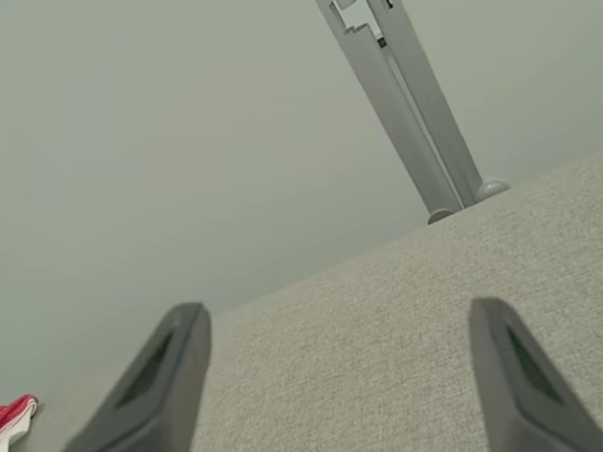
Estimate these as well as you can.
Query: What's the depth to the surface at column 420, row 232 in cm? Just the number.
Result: 48.2
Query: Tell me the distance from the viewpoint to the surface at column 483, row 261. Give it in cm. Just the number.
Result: 38.1
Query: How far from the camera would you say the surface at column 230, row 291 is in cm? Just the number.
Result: 86.2
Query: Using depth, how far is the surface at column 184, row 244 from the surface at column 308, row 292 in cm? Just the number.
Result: 39.4
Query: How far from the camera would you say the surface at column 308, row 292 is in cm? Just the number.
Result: 47.7
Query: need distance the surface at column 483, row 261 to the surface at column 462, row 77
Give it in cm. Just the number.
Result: 37.5
